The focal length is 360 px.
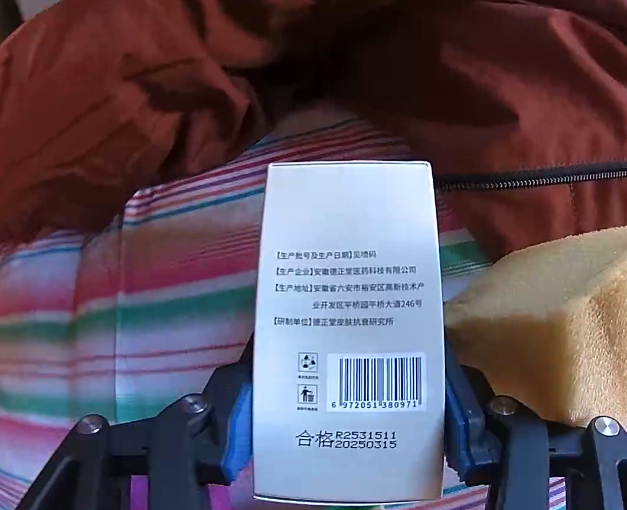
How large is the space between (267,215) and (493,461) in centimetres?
8.7

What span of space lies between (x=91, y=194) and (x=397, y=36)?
0.528ft

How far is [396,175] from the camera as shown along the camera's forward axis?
10.4 centimetres

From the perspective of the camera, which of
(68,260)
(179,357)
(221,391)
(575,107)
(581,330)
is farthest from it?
(68,260)

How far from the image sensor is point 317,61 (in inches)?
6.38

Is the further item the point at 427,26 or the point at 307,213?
the point at 427,26

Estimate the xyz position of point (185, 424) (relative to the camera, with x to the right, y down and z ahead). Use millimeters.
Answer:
(-30, 39, 73)

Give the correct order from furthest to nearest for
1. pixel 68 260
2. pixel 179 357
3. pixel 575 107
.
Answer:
pixel 68 260, pixel 179 357, pixel 575 107

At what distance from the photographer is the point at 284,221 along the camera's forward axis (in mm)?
103

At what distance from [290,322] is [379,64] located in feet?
0.439

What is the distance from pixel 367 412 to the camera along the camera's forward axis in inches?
3.38

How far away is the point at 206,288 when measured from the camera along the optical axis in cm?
17.0

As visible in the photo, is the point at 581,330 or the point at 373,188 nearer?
the point at 581,330

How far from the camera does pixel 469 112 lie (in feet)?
0.439

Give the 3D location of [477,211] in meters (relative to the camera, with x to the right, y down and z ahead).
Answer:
(0.073, -0.019, 0.149)

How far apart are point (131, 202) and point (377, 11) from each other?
0.168 m

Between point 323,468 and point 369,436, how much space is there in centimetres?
1.5

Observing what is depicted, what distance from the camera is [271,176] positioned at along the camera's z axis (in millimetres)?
107

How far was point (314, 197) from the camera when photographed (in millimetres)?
104

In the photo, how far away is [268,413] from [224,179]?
13.5 cm

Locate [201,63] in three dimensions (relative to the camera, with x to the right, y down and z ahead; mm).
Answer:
(-47, -75, 126)

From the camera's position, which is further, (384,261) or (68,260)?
(68,260)

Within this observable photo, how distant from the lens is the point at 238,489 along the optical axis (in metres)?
0.135
